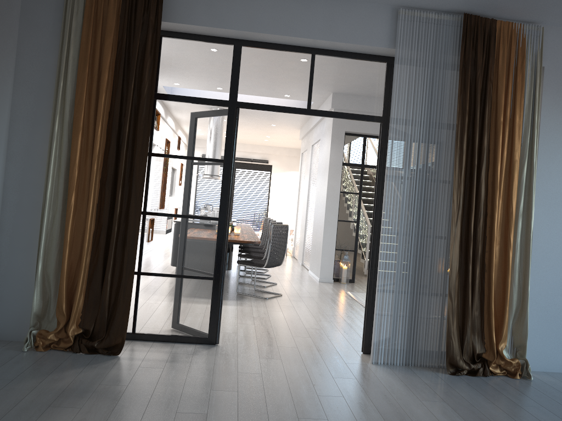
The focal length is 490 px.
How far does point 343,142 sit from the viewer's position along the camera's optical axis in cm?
863

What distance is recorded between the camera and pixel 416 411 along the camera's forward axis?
10.4ft

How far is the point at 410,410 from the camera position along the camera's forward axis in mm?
3176

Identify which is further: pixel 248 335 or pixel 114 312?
pixel 248 335

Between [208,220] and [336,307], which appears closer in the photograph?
[208,220]

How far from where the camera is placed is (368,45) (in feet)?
13.8

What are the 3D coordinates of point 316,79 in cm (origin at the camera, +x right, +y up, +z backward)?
(32, 107, -437)

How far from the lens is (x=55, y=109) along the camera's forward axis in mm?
3908

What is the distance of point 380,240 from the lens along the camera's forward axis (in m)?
4.39

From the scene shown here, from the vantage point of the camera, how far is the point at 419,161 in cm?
417

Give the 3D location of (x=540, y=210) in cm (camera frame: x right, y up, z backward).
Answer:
(231, -11, -432)

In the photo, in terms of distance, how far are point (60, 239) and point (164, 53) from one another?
1.80 meters

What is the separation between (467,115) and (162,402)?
10.5 ft

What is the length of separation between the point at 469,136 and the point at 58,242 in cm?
350

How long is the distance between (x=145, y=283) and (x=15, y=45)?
2.20m

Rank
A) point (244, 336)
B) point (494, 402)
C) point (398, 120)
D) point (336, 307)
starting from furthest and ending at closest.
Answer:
point (336, 307), point (244, 336), point (398, 120), point (494, 402)

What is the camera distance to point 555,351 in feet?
14.2

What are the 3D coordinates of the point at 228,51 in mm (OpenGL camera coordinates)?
(-464, 1298, -4305)

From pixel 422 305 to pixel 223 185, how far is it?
6.57 ft

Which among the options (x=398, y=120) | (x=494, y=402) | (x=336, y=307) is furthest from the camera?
(x=336, y=307)

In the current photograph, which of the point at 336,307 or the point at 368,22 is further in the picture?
the point at 336,307

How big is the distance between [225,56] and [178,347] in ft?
8.35

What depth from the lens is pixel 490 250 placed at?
413 cm
